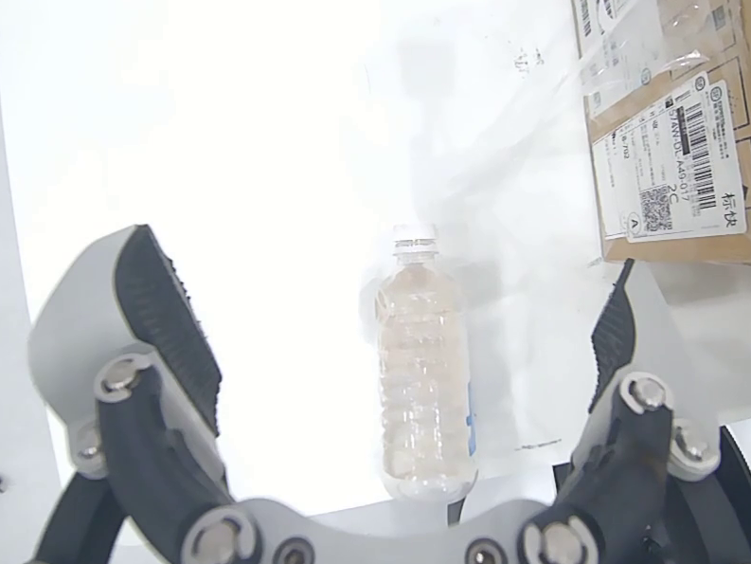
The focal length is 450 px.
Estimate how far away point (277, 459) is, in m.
0.34
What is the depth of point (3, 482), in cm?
33.4
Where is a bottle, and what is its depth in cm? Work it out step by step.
Location: (421, 329)
Edges: (419, 223), (431, 500)
Size in pixels = sqrt((431 - 419)**2 + (500 - 223)**2) = 277 px
Physical size ~ 17.1 cm
Depth = focal length * physical size / size in pixels = 450 * 17.1 / 277 = 27.8 cm
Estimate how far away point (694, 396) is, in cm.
9.0
